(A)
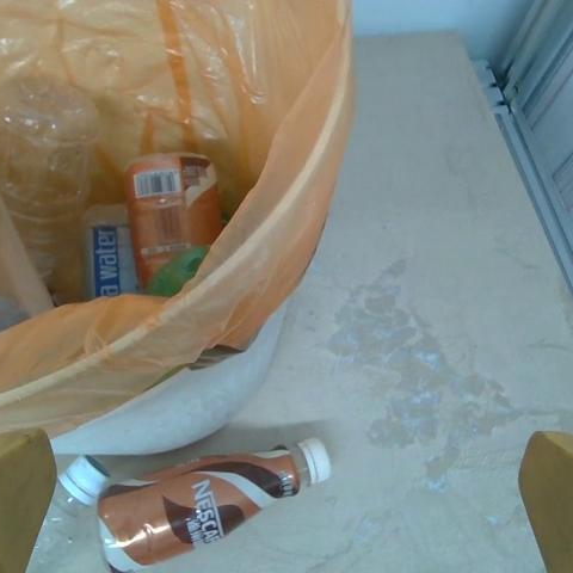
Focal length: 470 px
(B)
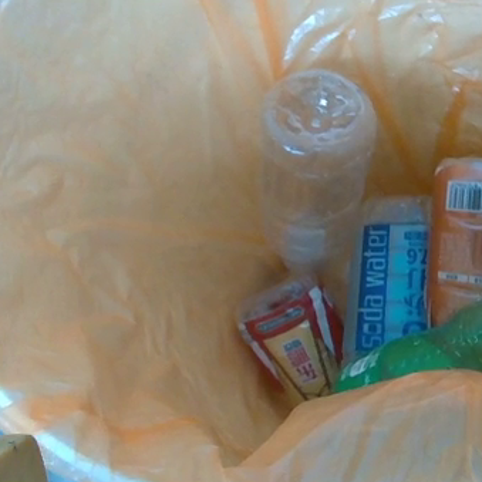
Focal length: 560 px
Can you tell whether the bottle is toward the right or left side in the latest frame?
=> right
